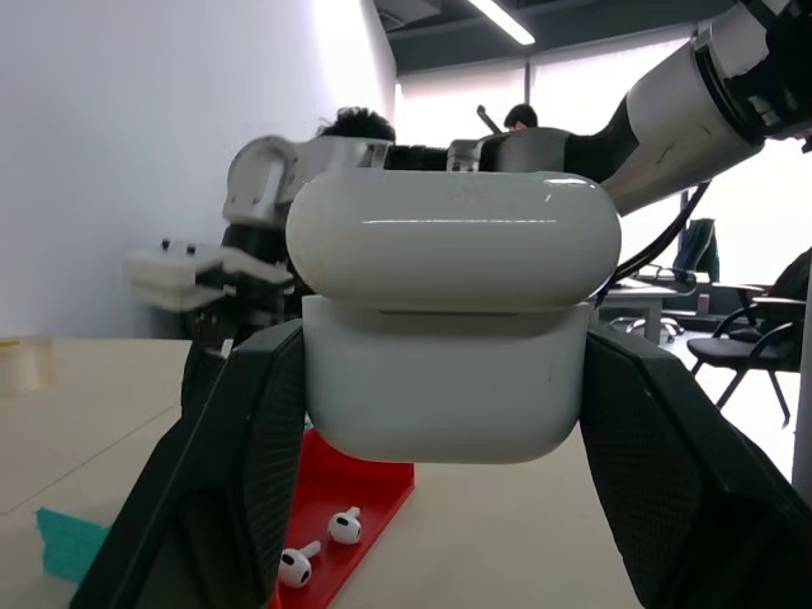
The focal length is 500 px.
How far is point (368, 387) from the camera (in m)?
0.087
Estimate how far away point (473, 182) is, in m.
0.078
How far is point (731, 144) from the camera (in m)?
0.268
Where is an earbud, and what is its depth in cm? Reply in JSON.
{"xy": [345, 527], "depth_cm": 29.0}
